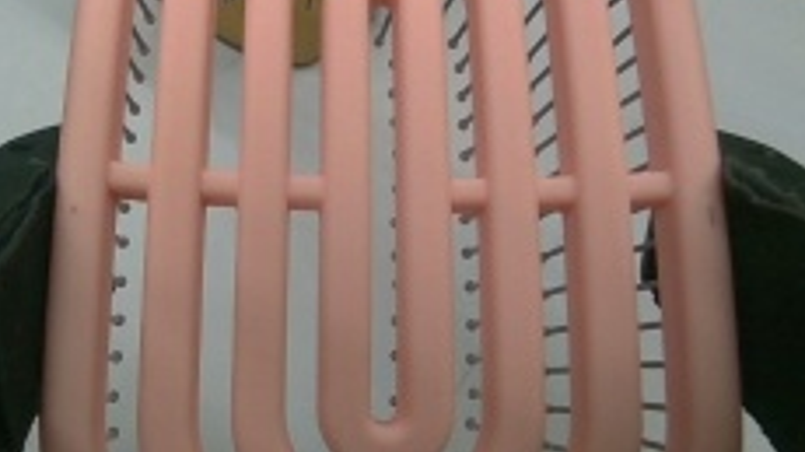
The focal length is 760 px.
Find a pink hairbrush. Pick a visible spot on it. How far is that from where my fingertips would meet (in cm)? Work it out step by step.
Where the fingertips would meet: pixel (373, 195), depth ≈ 11.2 cm
Pink hairbrush: pixel (390, 436), depth ≈ 7.3 cm
Forward = object depth - fingertip depth = 7.3 - 11.2 = -3.9 cm
Right of the fingertips ≈ -0.1 cm
Down from the fingertips ≈ 2.1 cm
Total distance = √(forward² + right² + down²) = √((-3.9)² + (-0.1)² + 2.1²) = 4.4 cm
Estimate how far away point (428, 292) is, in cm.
7.6
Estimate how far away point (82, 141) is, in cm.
7.4
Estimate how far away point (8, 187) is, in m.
0.07
